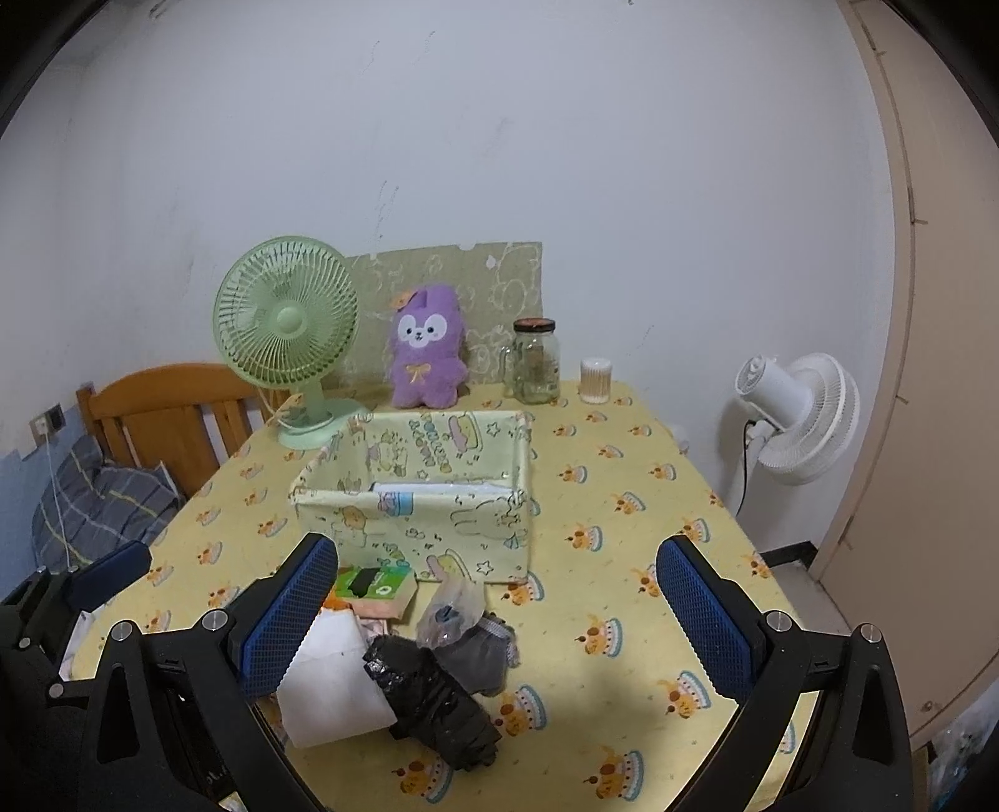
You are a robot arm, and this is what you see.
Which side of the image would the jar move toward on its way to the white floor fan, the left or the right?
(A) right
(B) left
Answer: A
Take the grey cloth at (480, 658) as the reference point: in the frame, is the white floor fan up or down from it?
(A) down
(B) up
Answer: B
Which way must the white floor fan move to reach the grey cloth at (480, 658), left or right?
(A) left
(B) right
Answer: A
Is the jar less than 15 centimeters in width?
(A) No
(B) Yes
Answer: B
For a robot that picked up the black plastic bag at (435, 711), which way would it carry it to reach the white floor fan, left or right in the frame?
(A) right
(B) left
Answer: A
